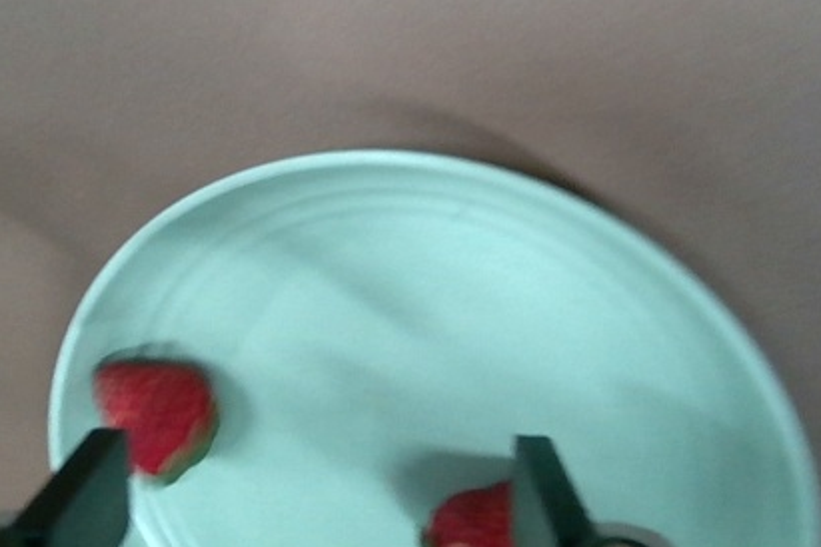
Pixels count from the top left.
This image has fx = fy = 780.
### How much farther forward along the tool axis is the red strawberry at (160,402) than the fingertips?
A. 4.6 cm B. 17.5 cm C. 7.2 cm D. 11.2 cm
A

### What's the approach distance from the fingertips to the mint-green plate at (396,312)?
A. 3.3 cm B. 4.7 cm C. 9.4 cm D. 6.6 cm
B

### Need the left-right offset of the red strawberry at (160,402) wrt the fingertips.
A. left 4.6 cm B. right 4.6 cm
A

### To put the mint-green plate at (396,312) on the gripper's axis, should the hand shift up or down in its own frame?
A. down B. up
B

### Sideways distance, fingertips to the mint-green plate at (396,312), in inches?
Right 0.7 in.

